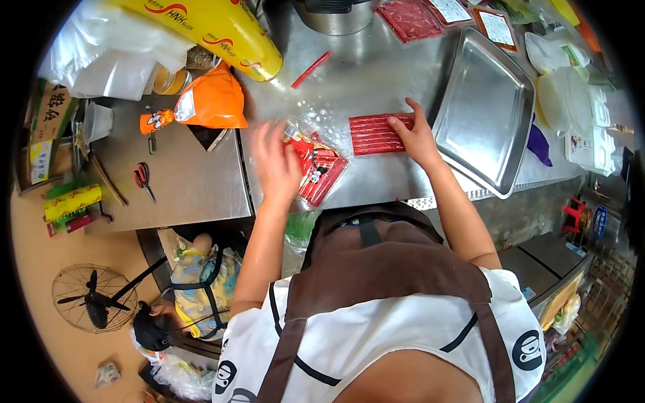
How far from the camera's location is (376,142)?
0.396 meters

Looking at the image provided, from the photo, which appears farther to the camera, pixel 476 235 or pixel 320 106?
pixel 320 106

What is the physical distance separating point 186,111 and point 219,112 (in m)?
0.100

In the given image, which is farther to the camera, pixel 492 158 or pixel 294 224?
pixel 294 224

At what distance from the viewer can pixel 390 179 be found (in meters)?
0.446

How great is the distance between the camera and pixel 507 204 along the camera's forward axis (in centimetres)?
129.0

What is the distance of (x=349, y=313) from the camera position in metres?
0.197

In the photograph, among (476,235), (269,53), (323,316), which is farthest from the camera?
(269,53)

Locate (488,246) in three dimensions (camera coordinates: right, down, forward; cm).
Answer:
(28.7, 7.8, 28.0)

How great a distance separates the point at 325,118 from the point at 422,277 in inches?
14.10

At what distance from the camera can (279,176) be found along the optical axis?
0.334m

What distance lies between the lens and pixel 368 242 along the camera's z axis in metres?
0.337

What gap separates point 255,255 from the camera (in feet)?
1.126

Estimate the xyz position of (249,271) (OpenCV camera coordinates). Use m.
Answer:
(-0.138, 0.122, 0.337)

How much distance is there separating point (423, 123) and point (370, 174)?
0.158 metres

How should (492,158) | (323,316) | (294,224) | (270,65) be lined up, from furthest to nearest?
1. (294,224)
2. (492,158)
3. (270,65)
4. (323,316)

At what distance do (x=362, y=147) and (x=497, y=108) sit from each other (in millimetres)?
411

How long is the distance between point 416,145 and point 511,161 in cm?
33.7

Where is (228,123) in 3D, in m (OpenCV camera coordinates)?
(-0.204, -0.164, 0.374)

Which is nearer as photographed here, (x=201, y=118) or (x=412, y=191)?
(x=201, y=118)

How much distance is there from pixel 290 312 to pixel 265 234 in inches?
6.61

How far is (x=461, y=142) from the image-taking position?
16.04 inches

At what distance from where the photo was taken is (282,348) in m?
0.170
